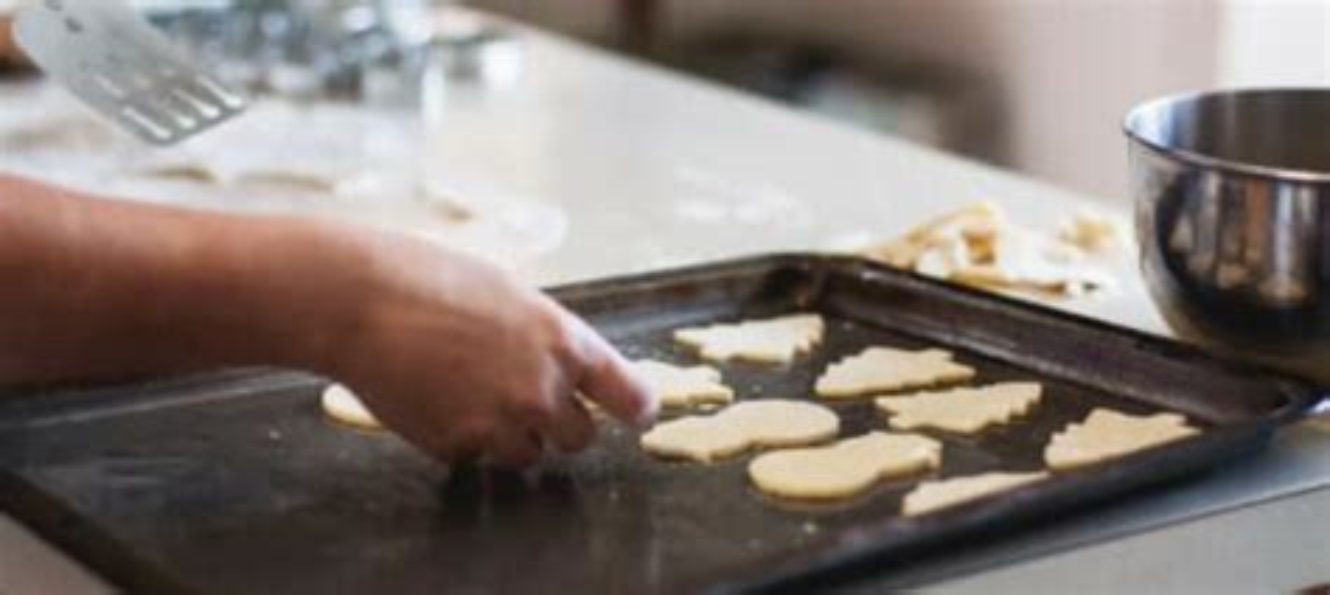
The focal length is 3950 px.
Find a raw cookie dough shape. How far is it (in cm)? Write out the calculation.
Position in the image: (843, 467)
Opposite edges: (750, 478), (941, 450)
Size in pixels = √((941 - 750)² + (478 - 450)²) = 193 px
Actual size ≈ 7.6 cm
Depth = focal length · actual size / size in pixels = 3950 · 7.6 / 193 = 155.5 cm
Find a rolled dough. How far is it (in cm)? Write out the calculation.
Position in the image: (742, 430)
Opposite edges: (643, 442), (837, 419)
Size in pixels = √((837 - 643)² + (442 - 419)²) = 195 px
Actual size ≈ 7.9 cm
Depth = focal length · actual size / size in pixels = 3950 · 7.9 / 195 = 160.0 cm
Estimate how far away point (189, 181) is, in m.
2.200
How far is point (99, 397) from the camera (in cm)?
163.1
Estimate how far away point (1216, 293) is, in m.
1.698
